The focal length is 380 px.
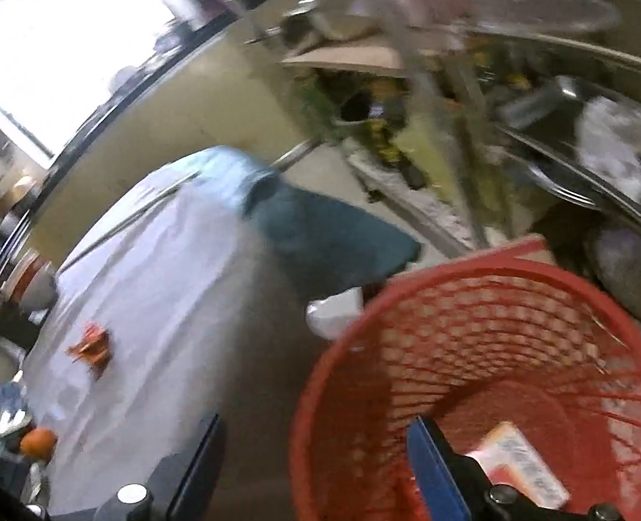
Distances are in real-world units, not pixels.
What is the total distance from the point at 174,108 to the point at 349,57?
1106 millimetres

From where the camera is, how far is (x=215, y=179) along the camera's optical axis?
1.529 ft

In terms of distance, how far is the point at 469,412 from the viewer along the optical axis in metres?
0.30

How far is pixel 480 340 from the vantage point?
284 mm

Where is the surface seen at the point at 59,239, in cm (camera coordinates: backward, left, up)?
(-149.5, 124.4, 15.1)

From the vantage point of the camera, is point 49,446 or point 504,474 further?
point 49,446

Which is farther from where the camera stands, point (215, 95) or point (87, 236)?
point (215, 95)

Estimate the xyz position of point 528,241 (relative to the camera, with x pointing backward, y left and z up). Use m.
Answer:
(-0.392, -0.241, 0.030)

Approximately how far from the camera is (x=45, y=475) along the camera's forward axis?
11.48 inches

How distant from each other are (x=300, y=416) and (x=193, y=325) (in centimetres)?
10.9

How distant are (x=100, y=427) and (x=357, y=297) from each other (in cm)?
32.9

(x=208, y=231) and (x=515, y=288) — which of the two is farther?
(x=208, y=231)

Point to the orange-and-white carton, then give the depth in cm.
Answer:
(521, 461), 21.6 cm

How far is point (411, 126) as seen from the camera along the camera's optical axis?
0.65 m

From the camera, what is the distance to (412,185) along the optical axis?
87.9cm

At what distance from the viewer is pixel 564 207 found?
25.26 inches

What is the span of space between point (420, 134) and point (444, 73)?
8.32 inches

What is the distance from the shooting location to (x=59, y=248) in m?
1.46

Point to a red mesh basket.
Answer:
[491,280]
